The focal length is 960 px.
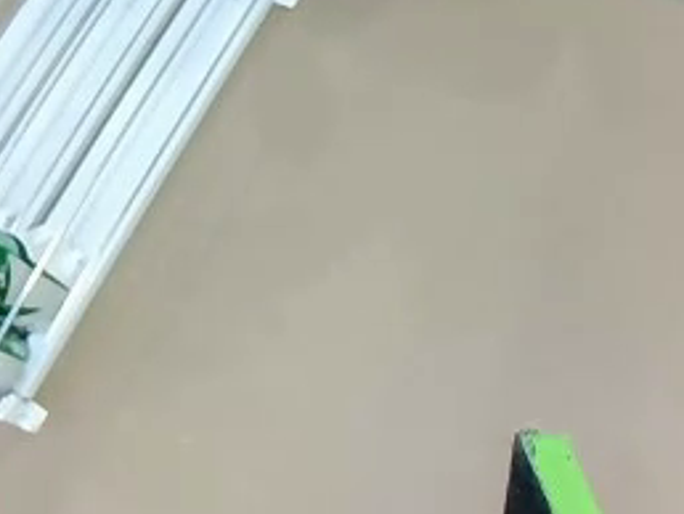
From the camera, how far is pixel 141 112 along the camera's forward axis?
0.694 meters

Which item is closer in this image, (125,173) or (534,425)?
(534,425)

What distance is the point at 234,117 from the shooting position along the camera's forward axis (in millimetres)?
680

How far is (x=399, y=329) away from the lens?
603mm

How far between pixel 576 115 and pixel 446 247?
4.85 inches

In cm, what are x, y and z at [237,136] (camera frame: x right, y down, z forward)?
(-7.4, -8.5, 67.5)

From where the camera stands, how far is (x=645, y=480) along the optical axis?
21.13 inches

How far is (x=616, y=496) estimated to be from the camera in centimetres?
53.9

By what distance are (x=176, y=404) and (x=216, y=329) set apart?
5.6 centimetres

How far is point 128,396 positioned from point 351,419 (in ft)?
0.502

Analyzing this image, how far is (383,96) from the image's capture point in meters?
0.656

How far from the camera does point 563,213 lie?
0.600 meters

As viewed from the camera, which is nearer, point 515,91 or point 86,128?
point 515,91

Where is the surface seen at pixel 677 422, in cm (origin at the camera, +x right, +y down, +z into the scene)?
(19.7, 10.0, 54.3)

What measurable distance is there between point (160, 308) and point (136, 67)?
0.192 meters

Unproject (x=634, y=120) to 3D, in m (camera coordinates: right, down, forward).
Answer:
(0.192, -0.086, 0.606)

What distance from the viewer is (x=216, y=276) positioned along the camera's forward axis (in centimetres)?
64.5

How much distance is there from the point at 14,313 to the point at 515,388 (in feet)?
1.053

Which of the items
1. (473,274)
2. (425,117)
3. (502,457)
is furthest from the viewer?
(425,117)

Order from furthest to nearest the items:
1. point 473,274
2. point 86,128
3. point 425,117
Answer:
1. point 86,128
2. point 425,117
3. point 473,274

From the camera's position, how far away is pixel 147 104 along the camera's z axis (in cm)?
69.6

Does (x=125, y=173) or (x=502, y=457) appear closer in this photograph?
(x=502, y=457)

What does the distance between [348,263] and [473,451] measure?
0.146 metres
